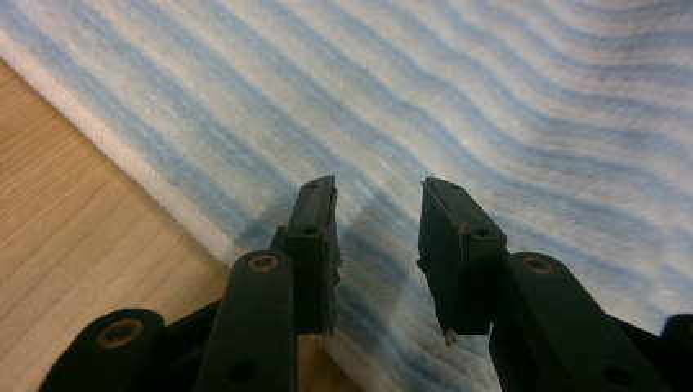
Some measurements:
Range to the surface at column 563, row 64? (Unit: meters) approximately 0.17m
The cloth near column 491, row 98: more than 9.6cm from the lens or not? yes
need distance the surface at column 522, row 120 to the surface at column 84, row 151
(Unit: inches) approximately 7in
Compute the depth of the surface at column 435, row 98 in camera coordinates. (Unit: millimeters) approximately 146mm
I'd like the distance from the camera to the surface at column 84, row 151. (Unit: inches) approximately 5in
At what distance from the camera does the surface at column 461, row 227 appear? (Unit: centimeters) approximately 8cm
